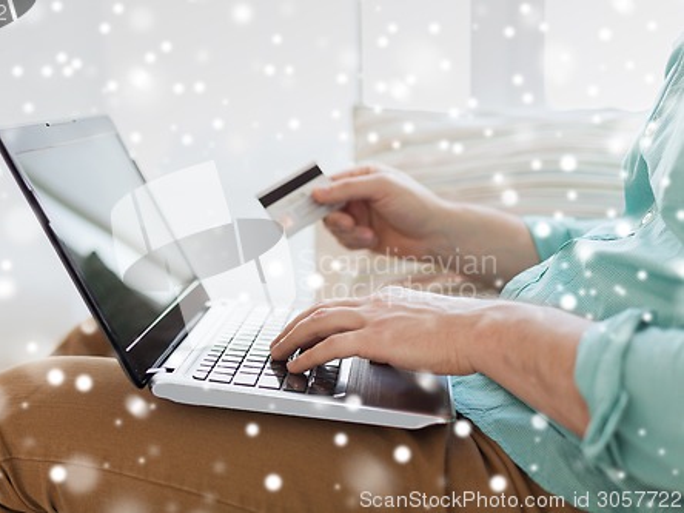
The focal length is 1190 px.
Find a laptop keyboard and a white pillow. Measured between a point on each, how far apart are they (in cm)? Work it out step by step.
Laptop keyboard: at (258, 361), depth ≈ 95.2 cm
White pillow: at (486, 173), depth ≈ 141.4 cm
Difference across the image ≈ 31.4 cm
Depth difference = 141.4 − 95.2 = 46.2 cm
Straight-line distance = √(difference across the image² + depth difference²) = √(31.4² + 46.2²) = 55.9 cm
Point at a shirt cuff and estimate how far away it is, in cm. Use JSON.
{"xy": [604, 382], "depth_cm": 78.8}
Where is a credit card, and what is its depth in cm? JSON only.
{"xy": [296, 201], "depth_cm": 118.0}
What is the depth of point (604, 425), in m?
0.793
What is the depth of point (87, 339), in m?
1.119
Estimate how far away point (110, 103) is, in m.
1.711
